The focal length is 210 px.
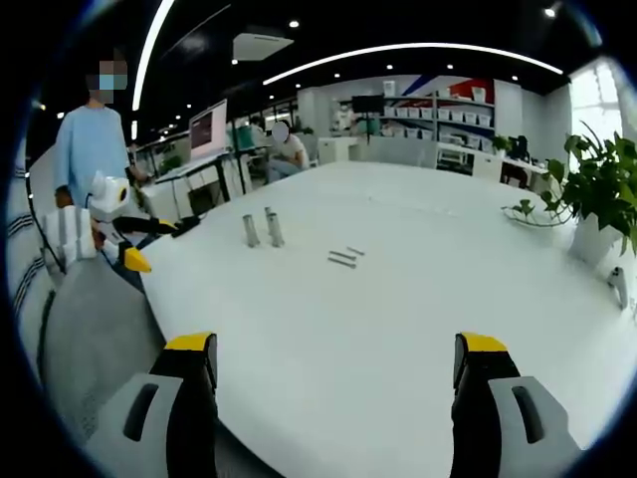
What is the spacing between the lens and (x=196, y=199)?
6.973ft

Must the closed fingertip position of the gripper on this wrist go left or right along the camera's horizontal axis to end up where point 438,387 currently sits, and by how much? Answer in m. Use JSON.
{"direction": "right", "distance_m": 0.101}

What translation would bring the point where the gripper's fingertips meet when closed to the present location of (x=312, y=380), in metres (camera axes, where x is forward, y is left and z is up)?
(0.050, 0.021, -0.075)

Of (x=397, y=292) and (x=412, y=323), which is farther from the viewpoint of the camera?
(x=397, y=292)

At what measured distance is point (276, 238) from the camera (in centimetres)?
39.7

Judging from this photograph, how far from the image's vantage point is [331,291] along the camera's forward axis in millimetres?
288

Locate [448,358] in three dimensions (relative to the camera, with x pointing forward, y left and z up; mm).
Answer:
(174, -127, -124)

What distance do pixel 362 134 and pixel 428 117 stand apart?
1921 mm

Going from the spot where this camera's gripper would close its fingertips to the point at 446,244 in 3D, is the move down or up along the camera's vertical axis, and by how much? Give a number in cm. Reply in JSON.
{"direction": "up", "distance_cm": 5.8}

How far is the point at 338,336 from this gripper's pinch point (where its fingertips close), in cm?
10.7

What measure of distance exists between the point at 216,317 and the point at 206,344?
20.2cm

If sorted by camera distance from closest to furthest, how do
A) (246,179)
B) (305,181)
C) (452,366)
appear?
(452,366)
(305,181)
(246,179)

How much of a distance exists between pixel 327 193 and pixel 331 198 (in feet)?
0.181

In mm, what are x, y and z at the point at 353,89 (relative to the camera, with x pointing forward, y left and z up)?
(4569, -650, 4139)

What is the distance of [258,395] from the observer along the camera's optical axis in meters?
0.159

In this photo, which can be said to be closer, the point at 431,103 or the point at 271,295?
the point at 271,295

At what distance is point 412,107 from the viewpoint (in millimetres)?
4159

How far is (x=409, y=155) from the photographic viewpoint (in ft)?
3.407

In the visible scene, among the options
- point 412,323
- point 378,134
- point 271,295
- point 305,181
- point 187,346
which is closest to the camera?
point 187,346

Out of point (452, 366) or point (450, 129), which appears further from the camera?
point (450, 129)

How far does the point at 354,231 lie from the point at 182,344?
38.4 cm

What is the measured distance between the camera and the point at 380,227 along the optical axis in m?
0.440

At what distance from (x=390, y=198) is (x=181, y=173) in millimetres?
726

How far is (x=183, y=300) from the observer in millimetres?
280

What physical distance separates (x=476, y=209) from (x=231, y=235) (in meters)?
0.660

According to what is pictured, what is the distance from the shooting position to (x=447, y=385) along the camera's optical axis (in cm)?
14.7

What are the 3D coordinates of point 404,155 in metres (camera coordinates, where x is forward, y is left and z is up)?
(1.056, -0.418, 0.484)
